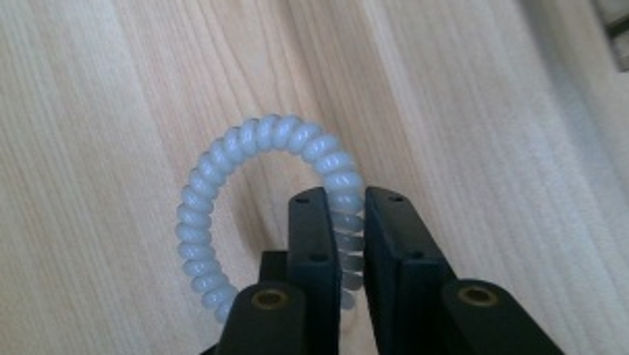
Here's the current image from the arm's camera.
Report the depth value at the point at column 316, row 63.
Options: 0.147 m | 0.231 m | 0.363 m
0.147 m
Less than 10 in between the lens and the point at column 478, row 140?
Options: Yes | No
Yes
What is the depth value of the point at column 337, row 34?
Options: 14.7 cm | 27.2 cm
14.7 cm
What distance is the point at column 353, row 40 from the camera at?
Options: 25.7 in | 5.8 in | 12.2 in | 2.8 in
5.8 in
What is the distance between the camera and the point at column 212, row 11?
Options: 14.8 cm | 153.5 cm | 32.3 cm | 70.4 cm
14.8 cm
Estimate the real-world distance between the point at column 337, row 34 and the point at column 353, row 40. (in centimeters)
0.6 cm
